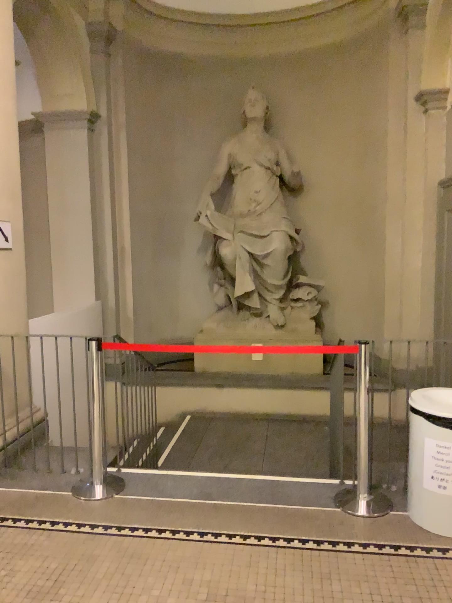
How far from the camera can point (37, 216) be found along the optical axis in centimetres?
437

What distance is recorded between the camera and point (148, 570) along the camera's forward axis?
249cm

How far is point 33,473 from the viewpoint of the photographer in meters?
3.48

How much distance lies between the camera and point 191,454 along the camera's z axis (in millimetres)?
4910

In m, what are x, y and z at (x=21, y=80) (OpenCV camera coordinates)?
(-1.70, -1.79, 4.16)

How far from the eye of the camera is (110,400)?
3641 millimetres

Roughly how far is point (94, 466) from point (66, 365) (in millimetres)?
725

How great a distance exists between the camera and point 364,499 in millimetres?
3047

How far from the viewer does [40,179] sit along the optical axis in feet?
14.5

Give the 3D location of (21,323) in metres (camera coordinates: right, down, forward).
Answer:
(-1.66, 0.23, 4.05)

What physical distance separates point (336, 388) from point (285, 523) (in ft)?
3.11

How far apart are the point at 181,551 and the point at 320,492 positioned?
1.02 m

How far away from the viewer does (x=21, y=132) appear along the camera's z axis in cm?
409

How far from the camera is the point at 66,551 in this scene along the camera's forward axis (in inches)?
104

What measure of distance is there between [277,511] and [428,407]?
3.56ft

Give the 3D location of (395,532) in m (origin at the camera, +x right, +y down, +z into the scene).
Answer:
(0.94, 1.31, 2.75)

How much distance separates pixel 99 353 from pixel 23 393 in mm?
1045
